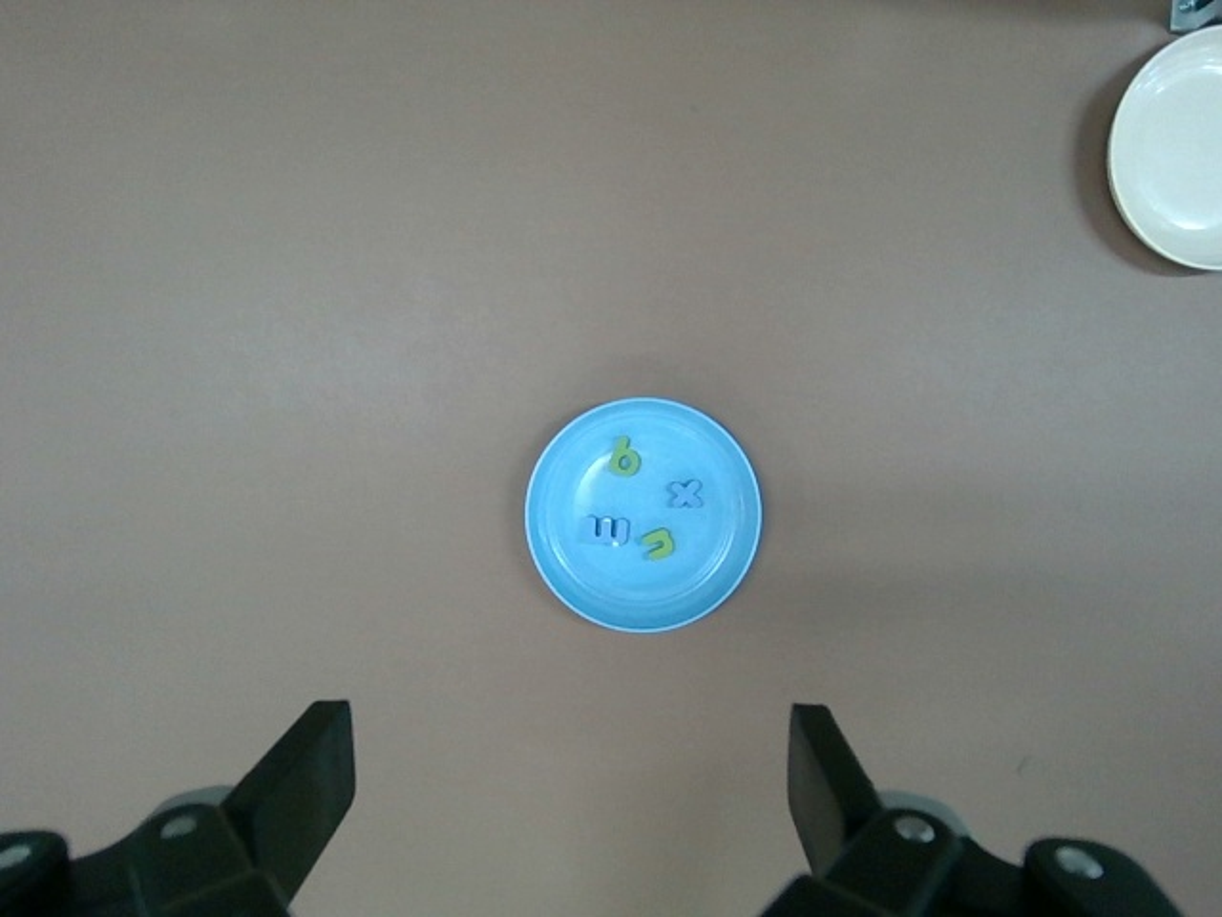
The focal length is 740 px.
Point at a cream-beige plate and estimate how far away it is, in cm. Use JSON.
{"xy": [1177, 134], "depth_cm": 63.1}
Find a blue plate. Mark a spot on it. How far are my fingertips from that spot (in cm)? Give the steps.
Where the fingertips would meet: at (570, 746), depth ≈ 16.4 cm
Blue plate: at (644, 589), depth ≈ 64.5 cm
Forward = object depth − fingertip depth = 64.5 − 16.4 = 48.1 cm
Right of the fingertips ≈ 3.4 cm
Down from the fingertips ≈ 4.4 cm
Total distance = √(forward² + right² + down²) = √(48.1² + 3.4² + 4.4²) = 48.4 cm
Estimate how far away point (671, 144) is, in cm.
63.3
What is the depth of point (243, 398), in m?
0.64
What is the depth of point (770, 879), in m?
0.67
